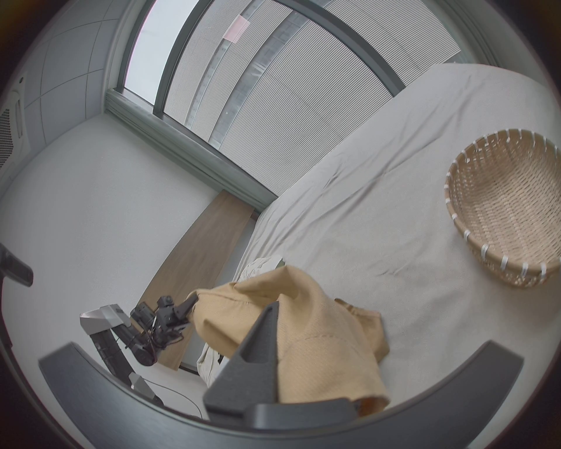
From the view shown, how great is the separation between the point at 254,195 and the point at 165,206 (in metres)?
0.814

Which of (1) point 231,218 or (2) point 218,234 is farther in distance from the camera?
(1) point 231,218

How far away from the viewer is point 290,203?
1006 millimetres

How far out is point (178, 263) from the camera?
0.932 metres

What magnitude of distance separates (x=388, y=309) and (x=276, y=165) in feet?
4.375

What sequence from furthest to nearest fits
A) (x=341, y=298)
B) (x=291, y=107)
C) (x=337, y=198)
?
1. (x=291, y=107)
2. (x=337, y=198)
3. (x=341, y=298)

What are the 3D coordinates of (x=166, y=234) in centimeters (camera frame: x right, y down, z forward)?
(-87.7, 7.1, 100.3)

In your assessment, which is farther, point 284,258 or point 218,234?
point 218,234

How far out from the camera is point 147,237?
0.903 m

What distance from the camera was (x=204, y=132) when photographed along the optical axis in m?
1.255

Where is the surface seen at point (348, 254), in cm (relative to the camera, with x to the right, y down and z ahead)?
(17.9, 7.7, 37.1)

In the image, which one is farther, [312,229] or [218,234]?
[218,234]

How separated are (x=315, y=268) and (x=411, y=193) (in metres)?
0.335

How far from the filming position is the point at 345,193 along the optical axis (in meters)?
0.537

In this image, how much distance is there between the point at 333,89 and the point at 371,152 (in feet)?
2.314

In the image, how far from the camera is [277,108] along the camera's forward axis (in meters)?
0.999

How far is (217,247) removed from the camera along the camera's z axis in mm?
1155

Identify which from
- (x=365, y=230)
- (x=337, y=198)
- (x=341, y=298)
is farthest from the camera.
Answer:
(x=337, y=198)

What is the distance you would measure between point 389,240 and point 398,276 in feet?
0.283

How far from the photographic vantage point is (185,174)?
1.369 m

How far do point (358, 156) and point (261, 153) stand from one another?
90.7 cm

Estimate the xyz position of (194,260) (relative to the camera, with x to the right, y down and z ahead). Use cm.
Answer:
(-62.3, 25.7, 100.6)

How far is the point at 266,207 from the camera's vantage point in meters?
1.536
